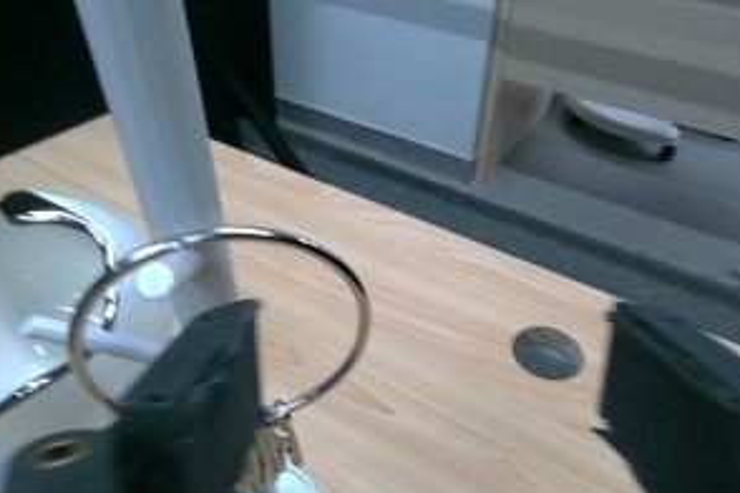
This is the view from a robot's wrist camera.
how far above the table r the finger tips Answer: 200 mm.
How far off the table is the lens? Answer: 283 mm.
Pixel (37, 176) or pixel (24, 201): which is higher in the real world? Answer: Pixel (24, 201).
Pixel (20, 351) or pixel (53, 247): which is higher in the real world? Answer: Pixel (53, 247).
